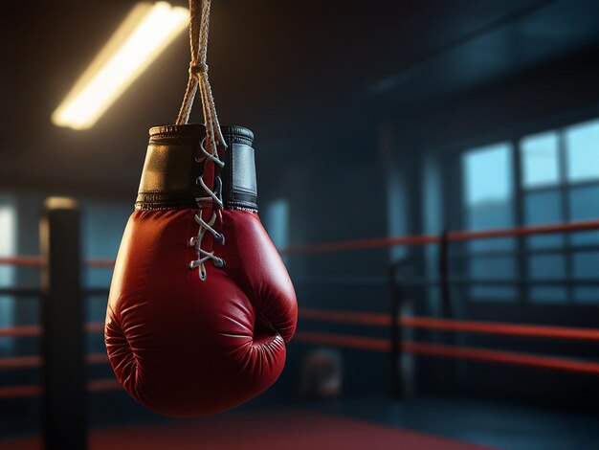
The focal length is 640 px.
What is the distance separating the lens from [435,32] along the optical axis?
338cm

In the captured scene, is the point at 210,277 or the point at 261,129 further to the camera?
the point at 261,129

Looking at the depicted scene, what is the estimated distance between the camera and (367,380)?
5445 millimetres

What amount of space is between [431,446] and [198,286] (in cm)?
220

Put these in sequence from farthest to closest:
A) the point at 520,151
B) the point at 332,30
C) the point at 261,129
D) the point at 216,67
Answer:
the point at 261,129 → the point at 520,151 → the point at 216,67 → the point at 332,30

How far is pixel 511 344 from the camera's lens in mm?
4426

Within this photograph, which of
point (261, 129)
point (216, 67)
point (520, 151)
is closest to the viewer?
point (216, 67)

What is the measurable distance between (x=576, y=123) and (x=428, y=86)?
3.37ft

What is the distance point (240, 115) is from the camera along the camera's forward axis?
5.05m

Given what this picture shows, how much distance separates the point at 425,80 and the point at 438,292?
1631 mm

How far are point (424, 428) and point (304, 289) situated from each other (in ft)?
10.6

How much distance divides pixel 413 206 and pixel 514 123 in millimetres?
1101

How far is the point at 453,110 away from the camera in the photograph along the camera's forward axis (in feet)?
16.2

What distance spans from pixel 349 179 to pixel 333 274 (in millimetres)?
909

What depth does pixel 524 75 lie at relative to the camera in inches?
173

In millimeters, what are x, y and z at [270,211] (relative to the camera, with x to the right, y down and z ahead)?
(-324, -154, 7102)

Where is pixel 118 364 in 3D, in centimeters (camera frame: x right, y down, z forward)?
(-27, 21, 96)

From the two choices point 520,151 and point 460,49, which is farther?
point 520,151

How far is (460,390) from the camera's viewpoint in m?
4.65

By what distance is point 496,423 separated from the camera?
3.43 metres

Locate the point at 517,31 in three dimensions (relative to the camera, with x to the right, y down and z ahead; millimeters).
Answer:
(1200, -1068, 3527)

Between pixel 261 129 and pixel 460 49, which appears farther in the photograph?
pixel 261 129

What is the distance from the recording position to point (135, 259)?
929 millimetres
